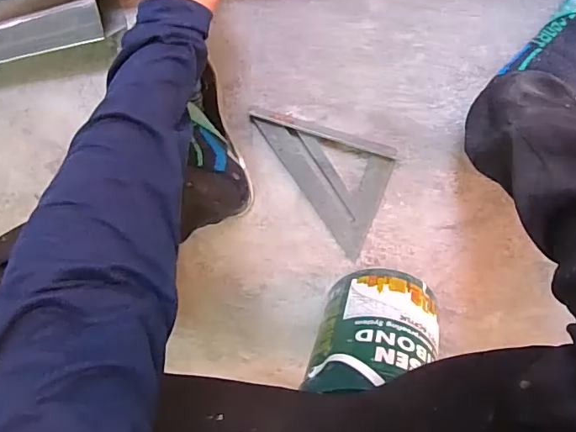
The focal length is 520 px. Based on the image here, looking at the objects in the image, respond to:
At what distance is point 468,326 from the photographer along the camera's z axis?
721mm

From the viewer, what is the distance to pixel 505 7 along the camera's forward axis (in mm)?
461

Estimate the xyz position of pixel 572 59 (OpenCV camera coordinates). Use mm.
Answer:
(271, -142, 423)

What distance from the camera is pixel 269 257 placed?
723mm

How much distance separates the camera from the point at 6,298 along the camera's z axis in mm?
277

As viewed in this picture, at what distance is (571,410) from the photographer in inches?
8.42

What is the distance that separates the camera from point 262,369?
874 mm

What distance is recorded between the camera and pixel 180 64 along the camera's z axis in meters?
0.395

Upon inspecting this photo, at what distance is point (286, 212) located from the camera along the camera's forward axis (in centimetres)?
67.4

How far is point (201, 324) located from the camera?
82.7cm
